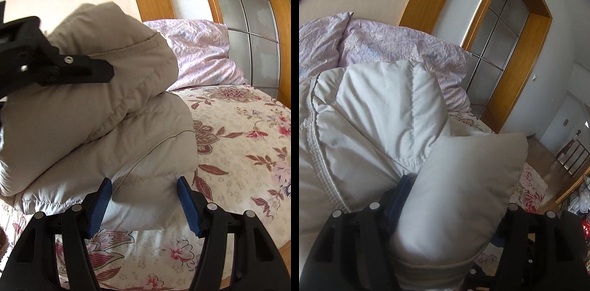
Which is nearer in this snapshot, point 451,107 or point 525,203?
point 525,203

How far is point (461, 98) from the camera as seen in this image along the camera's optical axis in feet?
1.881

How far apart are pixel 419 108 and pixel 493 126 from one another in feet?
5.354

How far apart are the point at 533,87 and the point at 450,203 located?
6.177ft

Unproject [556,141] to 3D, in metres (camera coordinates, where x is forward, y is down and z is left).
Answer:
(3.316, -0.117, -3.578)

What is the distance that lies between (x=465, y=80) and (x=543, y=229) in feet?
4.254

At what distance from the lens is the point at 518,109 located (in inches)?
60.43

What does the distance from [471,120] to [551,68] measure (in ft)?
6.597

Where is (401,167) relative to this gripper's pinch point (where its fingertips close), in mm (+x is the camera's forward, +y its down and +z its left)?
(-21, -17, 36)

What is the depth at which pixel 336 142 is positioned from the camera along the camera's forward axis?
3.68 inches

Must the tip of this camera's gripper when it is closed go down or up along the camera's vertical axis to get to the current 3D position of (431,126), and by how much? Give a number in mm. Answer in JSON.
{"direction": "up", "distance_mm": 50}

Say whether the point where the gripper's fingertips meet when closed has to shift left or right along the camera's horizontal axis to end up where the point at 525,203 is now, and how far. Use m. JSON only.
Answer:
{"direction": "right", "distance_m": 0.215}

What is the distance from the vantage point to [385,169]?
0.105m

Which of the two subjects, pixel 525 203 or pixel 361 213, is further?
pixel 525 203

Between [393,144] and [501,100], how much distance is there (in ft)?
5.263

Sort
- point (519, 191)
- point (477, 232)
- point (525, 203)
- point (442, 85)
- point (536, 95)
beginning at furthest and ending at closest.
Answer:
point (536, 95) > point (442, 85) > point (519, 191) > point (525, 203) > point (477, 232)

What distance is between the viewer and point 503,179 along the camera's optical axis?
75 millimetres

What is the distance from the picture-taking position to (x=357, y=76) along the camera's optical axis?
0.366 feet

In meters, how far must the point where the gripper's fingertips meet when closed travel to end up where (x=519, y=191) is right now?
0.304

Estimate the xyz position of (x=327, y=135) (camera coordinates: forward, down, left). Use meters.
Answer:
(0.090, -0.009, 0.104)

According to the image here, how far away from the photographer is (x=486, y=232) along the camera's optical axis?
61 millimetres

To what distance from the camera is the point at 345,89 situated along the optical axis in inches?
4.30

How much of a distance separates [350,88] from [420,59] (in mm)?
360

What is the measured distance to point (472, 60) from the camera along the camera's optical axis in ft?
3.406

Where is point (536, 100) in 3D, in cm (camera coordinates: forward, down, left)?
(173.5, -71.7, -145.6)

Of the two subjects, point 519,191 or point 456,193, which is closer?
point 456,193

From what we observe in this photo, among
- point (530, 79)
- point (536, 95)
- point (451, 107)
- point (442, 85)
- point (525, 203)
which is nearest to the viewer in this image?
point (525, 203)
